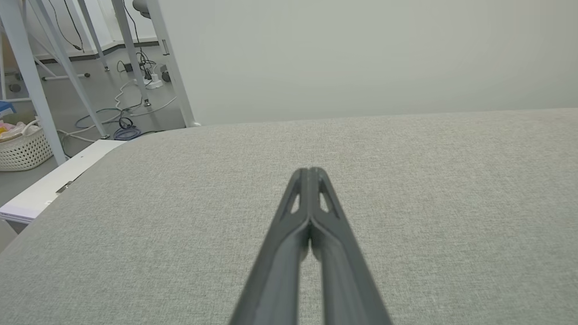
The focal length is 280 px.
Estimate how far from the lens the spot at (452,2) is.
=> 54.3 cm
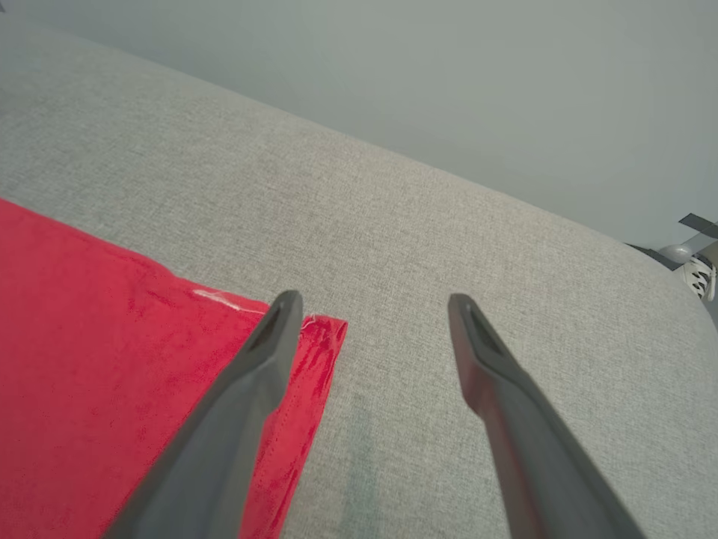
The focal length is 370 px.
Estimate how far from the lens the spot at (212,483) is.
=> 6.1 cm
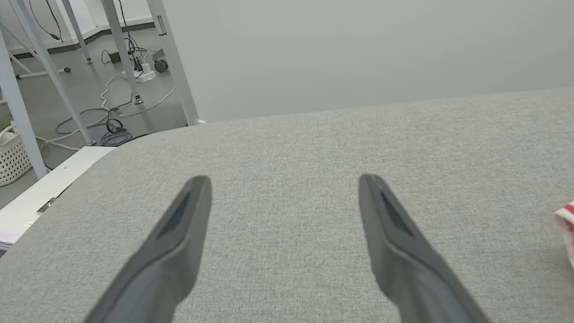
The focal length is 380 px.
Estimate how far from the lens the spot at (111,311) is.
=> 6.3 cm
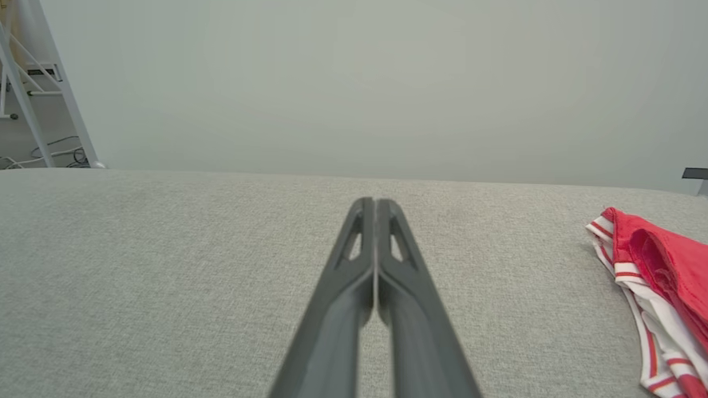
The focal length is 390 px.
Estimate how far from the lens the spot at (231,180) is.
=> 50.7 cm
